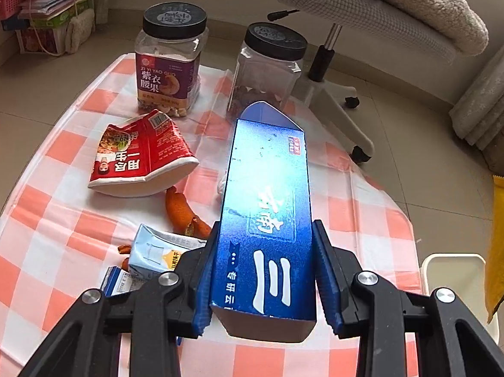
Question: Width across the blue carton at (263, 278), please.
1) 2.7 centimetres
2) 1.3 centimetres
3) 3.9 centimetres
4) 1.9 centimetres
Answer: 3

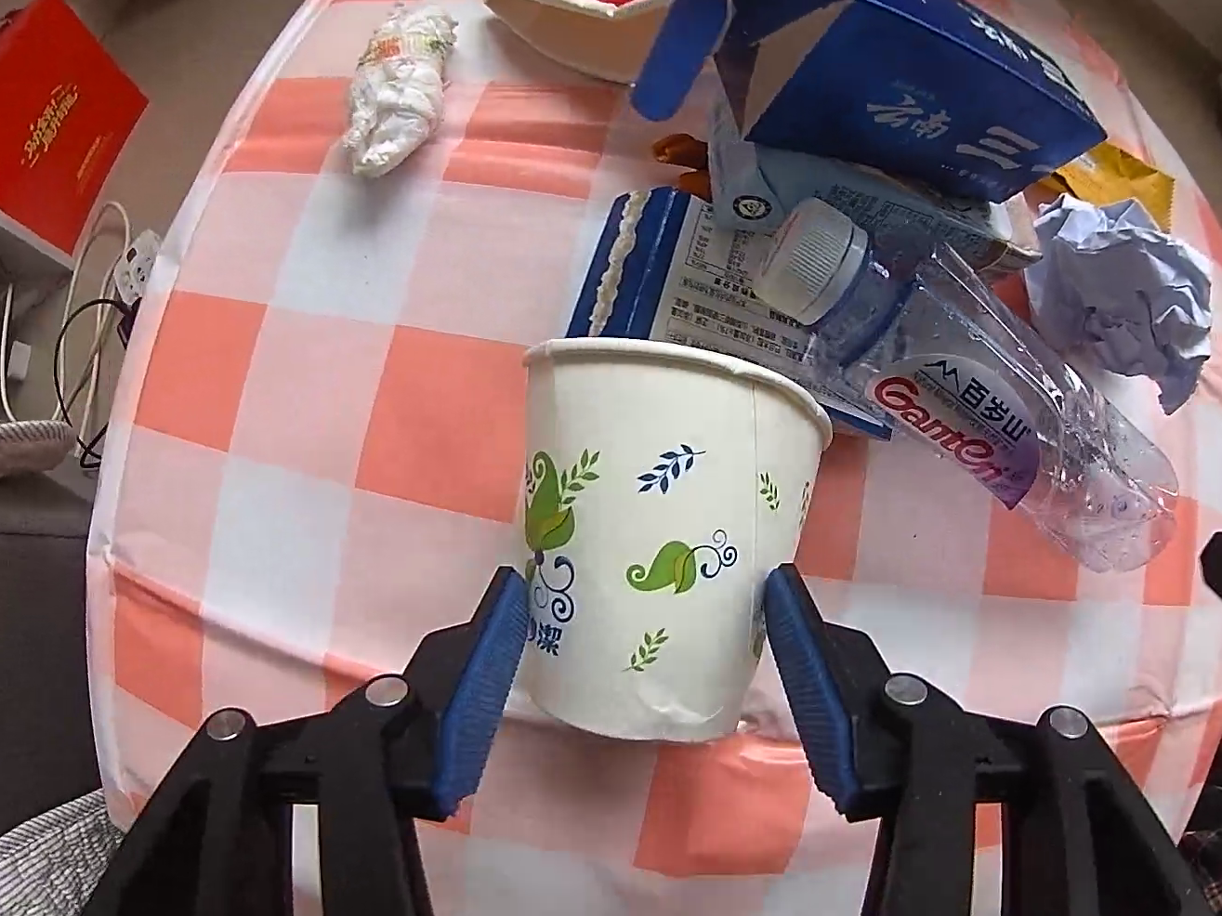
Question: Width across the paper cup, please.
1) 10.3 centimetres
2) 6.0 centimetres
Answer: 2

